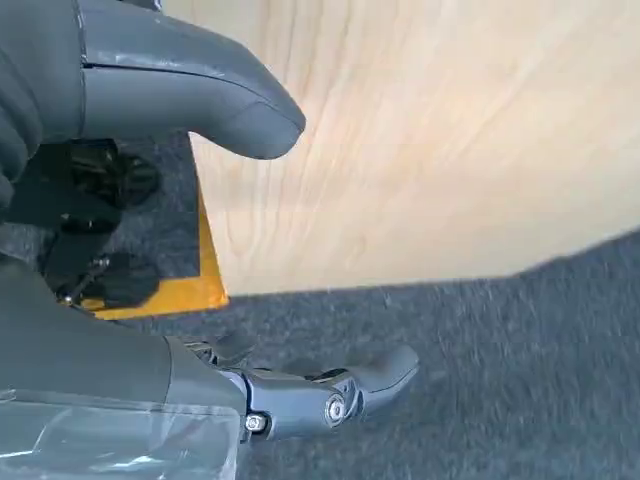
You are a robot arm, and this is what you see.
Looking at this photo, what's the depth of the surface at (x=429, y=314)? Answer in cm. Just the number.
82.8
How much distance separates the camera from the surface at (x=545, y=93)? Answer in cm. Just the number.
28.8
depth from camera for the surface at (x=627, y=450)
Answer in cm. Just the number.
79.5
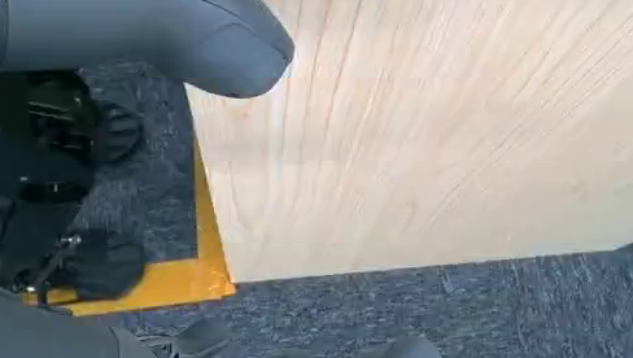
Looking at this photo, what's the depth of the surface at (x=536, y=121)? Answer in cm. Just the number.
39.6
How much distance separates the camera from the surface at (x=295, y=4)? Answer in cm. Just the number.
25.8
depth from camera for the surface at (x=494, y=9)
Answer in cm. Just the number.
27.8
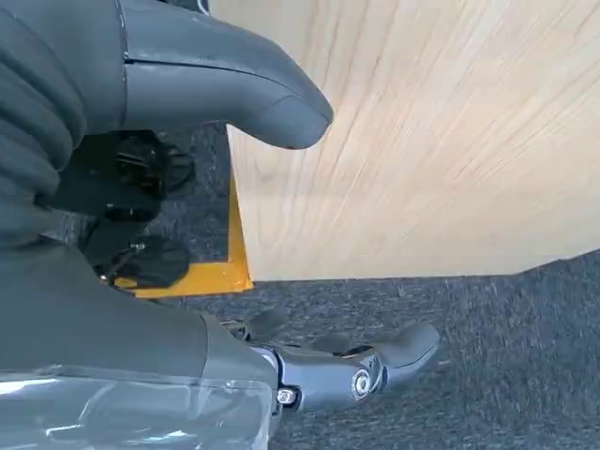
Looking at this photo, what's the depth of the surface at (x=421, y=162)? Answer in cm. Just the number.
34.1
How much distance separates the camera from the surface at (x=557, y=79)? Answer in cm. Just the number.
23.6
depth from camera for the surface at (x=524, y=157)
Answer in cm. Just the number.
33.1
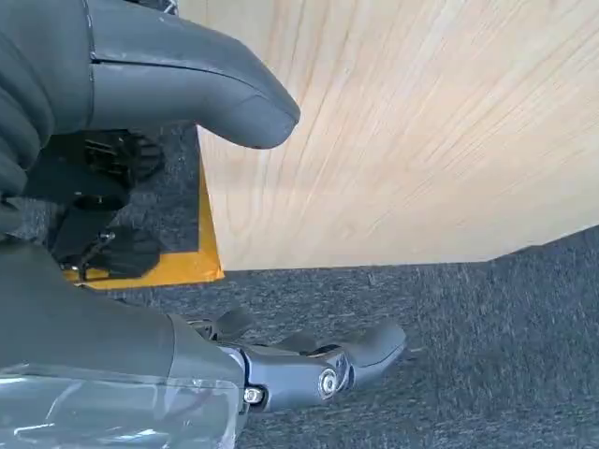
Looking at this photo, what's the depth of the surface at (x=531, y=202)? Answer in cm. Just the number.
50.2
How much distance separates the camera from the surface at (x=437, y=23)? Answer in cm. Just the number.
21.5
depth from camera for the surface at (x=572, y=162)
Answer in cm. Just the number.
39.0
